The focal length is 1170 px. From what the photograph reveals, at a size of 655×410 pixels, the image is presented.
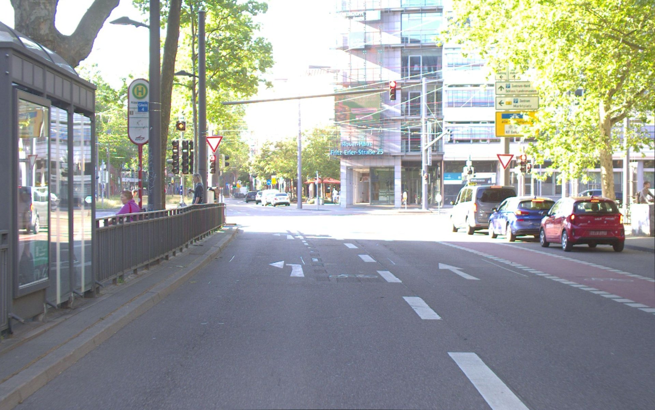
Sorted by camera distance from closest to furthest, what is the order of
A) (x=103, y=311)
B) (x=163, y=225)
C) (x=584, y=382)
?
(x=584, y=382) < (x=103, y=311) < (x=163, y=225)

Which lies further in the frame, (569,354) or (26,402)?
(569,354)

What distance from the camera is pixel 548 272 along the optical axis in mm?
23342

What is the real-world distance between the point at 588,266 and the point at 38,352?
17.6 m

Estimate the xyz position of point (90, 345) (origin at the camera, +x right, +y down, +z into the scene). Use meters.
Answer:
(-2.12, 1.30, 10.59)

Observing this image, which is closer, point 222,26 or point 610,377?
point 610,377

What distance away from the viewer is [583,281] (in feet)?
69.9

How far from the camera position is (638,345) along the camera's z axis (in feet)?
40.0

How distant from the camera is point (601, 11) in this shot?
130 ft

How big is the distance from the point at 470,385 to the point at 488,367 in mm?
969

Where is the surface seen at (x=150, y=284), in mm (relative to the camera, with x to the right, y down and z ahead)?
(-2579, 1217, 17227)

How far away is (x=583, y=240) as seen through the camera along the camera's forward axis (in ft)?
103

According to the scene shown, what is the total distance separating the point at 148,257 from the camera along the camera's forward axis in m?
18.5

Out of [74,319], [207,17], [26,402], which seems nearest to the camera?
[26,402]

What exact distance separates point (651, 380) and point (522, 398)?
64.1 inches

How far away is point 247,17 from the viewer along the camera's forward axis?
39.6 metres

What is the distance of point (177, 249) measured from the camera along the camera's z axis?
22.6 meters

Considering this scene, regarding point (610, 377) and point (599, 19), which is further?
point (599, 19)

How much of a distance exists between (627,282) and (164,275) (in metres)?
8.43

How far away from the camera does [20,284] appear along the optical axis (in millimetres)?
10380

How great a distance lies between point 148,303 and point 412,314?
3310 millimetres

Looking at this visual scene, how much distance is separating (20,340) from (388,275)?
12.0 meters

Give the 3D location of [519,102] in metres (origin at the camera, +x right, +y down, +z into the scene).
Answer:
(9.04, -4.54, 54.44)
